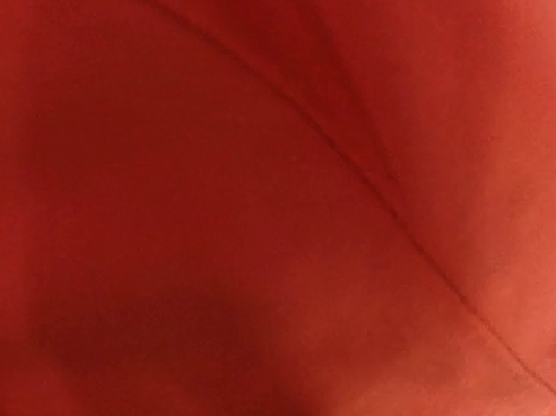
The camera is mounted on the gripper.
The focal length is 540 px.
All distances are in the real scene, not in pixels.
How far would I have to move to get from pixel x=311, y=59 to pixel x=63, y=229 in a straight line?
about 4.1 centimetres

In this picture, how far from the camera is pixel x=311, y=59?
about 7.2 centimetres

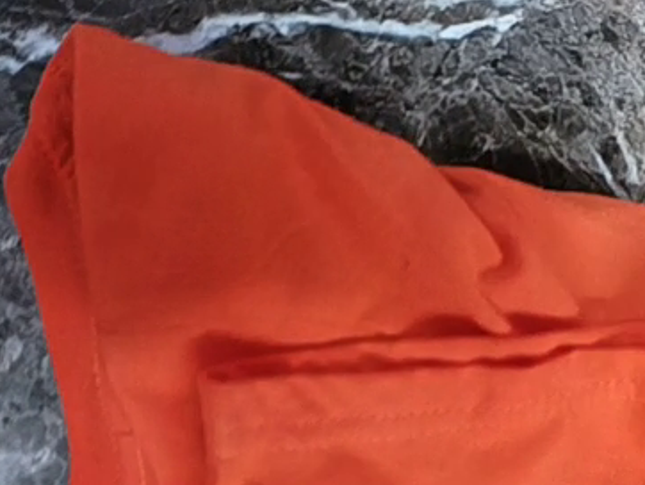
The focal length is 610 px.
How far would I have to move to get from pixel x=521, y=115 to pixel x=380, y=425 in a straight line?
about 9.7 centimetres

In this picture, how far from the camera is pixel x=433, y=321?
about 15.0 centimetres

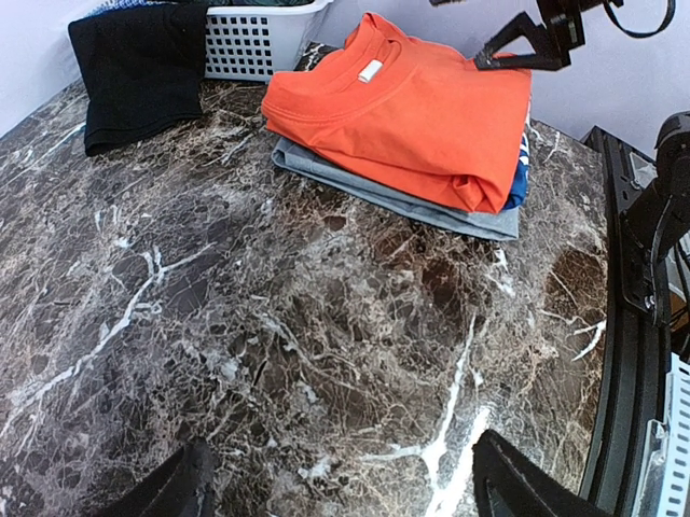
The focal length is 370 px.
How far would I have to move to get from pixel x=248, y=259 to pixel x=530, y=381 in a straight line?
about 21.6 centimetres

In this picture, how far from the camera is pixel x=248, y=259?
about 25.8 centimetres

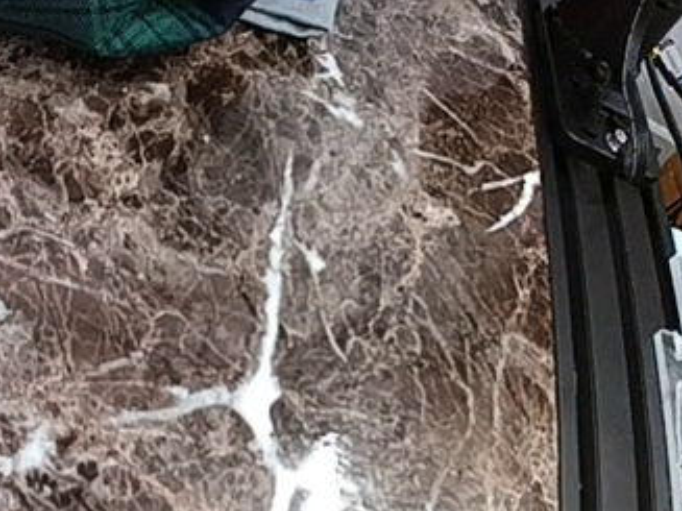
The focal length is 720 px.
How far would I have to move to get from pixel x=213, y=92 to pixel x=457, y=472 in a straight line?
about 16.6 centimetres

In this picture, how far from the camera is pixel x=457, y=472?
about 22.4 centimetres

